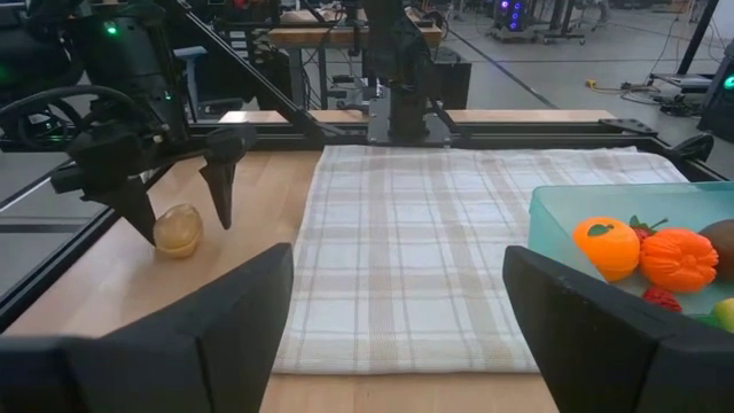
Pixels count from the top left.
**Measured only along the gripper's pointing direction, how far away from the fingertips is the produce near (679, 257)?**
Roughly 6.5 in.

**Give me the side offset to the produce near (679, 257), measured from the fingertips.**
Right by 9.5 in.

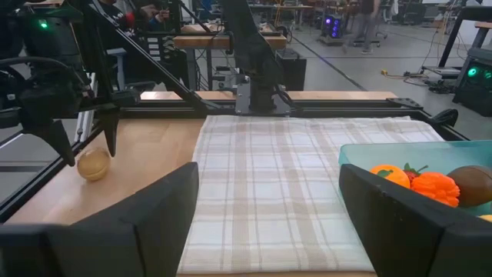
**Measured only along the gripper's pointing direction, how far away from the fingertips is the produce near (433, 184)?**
Roughly 6.8 in.

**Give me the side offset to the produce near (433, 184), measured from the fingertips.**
Right by 8.9 in.

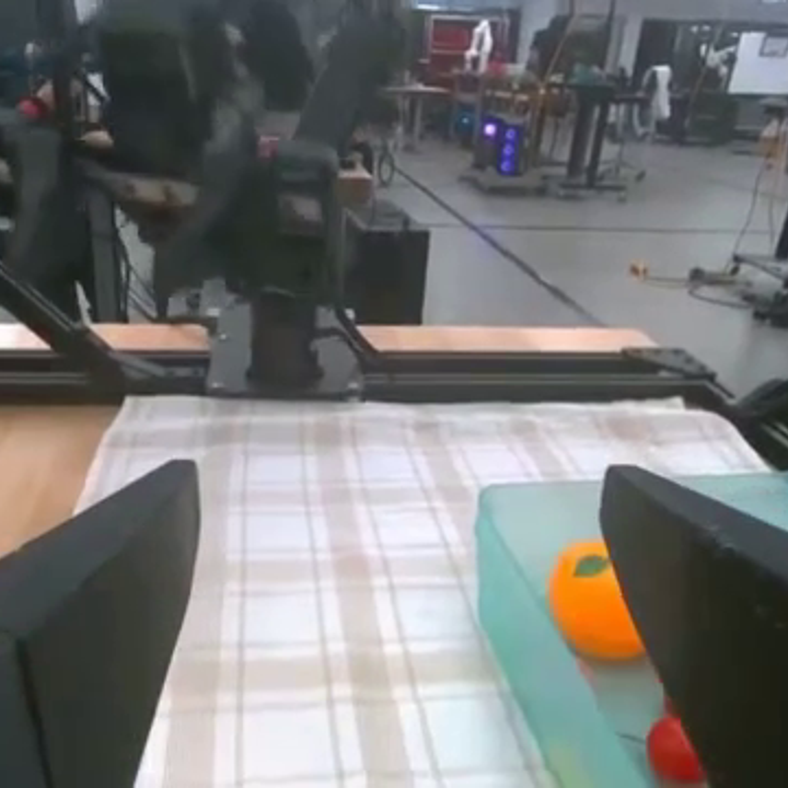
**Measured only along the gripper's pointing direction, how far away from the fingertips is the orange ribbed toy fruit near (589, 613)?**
Roughly 6.7 in.

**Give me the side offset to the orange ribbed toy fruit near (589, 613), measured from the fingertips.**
Right by 4.3 in.

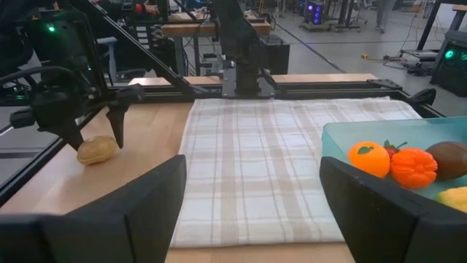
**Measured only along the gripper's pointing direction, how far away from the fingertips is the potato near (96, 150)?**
Roughly 9.8 in.

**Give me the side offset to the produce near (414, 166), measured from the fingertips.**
Right by 8.8 in.

